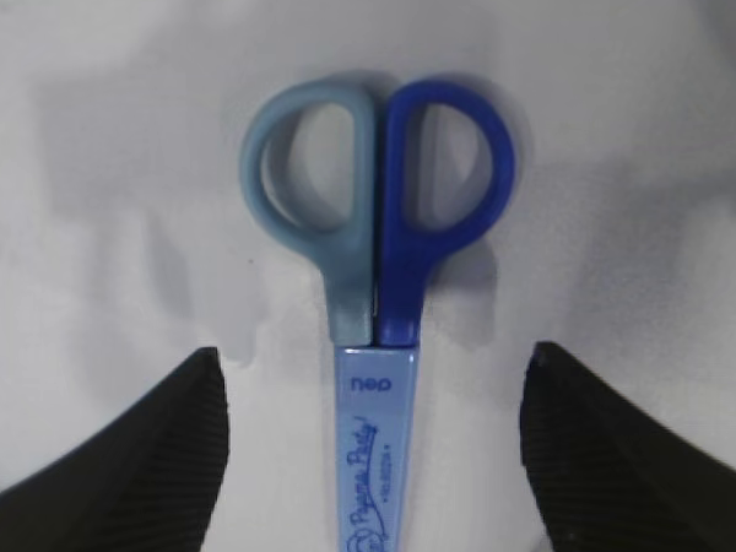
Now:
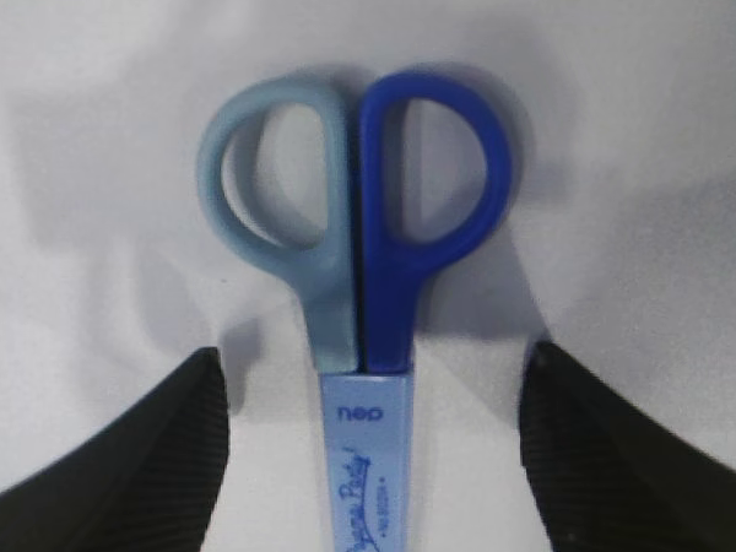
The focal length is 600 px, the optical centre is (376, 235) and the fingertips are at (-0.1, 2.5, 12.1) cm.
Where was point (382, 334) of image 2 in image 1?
[394, 310]
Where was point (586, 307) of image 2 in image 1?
[573, 293]
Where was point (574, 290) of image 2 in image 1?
[562, 276]
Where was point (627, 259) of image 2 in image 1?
[608, 250]
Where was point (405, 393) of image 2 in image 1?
[412, 365]
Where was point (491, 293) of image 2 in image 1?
[490, 278]
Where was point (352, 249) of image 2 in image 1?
[373, 234]
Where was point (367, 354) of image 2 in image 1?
[380, 330]
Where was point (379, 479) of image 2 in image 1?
[384, 446]
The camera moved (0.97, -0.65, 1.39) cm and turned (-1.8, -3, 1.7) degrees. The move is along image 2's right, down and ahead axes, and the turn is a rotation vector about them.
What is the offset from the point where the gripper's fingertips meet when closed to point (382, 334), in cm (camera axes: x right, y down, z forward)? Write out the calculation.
In image 1: (394, 310)
Lens distortion: small
Corrected for the turn = (394, 310) rotated by (1.8, 3, -1.7) degrees = (427, 290)
Disparity in x = 427 - 382 = 45 px
Pixels from centre = 427 - 376 = 51 px
Depth = (focal length × move right - pixels from centre × move ahead) / disparity = (600 × 0.97 - 51 × 1.39) / 45 = (582 - 70.89) / 45 = 511.11 / 45 = 11.4 cm
Right of the camera = (x - centre x) × depth / focal length = (382 - 376) × 11.4 / 600 = 0.1 cm
Down from the camera = (y - centre y) × depth / focal length = (334 - 235) × 11.4 / 600 = 1.9 cm
Offset = (right, down, depth) - fingertips = (0.1, 1.9, 11.4) - (-0.1, 2.5, 12.1) = (0.2, -0.6, -0.7) cm
Between the fingers? yes
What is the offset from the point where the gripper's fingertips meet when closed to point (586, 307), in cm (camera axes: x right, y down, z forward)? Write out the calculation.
In image 1: (573, 293)
Lens distortion: small
Corrected for the turn = (573, 293) rotated by (1.8, 3, -1.7) degrees = (609, 269)
Disparity in y = 269 - 307 = -38 px
Pixels from centre = 269 - 235 = 34 px
Depth = (focal length × move down - pixels from centre × move ahead) / disparity = (600 × (-0.65) - 34 × 1.39) / (-38) = (-390 - 47.26) / (-38) = -437.26 / (-38) = 11.5 cm
Right of the camera = (x - centre x) × depth / focal length = (586 - 376) × 11.5 / 600 = 4.0 cm
Down from the camera = (y - centre y) × depth / focal length = (307 - 235) × 11.5 / 600 = 1.4 cm
Offset = (right, down, depth) - fingertips = (4.0, 1.4, 11.5) - (-0.1, 2.5, 12.1) = (4.1, -1.1, -0.6) cm
Between the fingers? maybe
